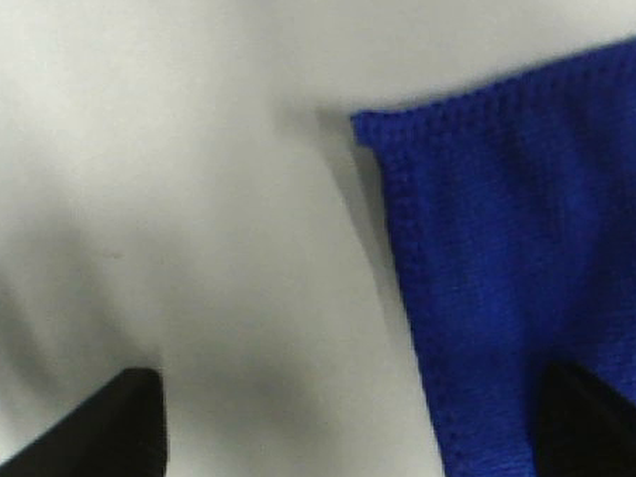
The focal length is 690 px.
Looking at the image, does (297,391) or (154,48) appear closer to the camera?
(154,48)

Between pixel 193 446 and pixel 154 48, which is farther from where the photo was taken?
pixel 193 446

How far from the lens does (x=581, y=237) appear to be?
115 millimetres

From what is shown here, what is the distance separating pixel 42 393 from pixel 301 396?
1.73 inches

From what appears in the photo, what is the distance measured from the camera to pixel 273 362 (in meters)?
0.12

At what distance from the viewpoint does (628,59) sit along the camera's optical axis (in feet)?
0.35

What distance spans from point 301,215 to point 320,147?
0.039ft

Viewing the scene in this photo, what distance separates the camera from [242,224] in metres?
0.11

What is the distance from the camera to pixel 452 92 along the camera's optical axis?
0.11 metres

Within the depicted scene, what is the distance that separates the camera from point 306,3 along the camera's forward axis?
0.10 m

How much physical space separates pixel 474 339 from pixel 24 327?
0.08 meters

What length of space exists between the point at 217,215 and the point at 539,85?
5.5 cm

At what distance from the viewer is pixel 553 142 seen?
0.11 m

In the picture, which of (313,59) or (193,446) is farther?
(193,446)

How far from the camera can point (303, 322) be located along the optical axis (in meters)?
0.12

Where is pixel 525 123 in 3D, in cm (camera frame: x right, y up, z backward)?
(3.3, 1.8, -10.8)

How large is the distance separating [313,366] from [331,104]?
0.152 ft

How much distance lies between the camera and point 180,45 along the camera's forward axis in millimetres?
103

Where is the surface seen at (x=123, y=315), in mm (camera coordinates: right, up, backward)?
(-32, -13, -117)

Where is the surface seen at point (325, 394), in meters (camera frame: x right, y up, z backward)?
(0.001, -0.028, -0.125)
